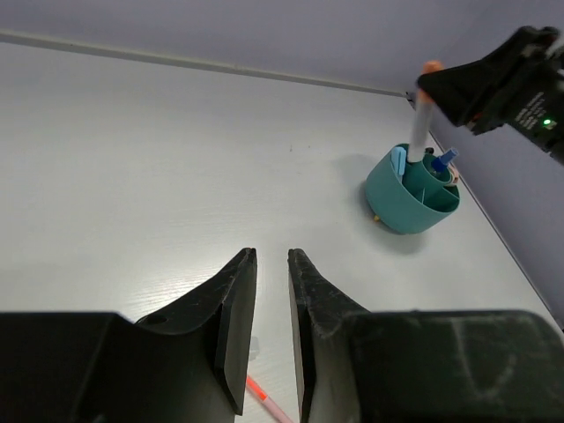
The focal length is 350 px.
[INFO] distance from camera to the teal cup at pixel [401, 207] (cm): 55.2
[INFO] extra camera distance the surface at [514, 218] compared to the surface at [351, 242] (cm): 22.5
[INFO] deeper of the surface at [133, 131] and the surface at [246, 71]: surface at [246, 71]
